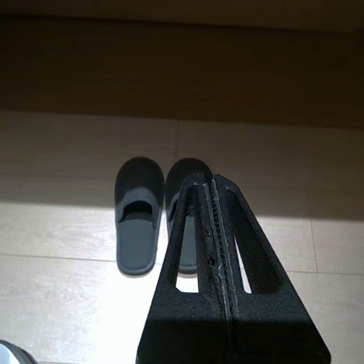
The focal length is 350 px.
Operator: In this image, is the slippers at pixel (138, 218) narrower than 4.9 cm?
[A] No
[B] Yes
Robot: [A]
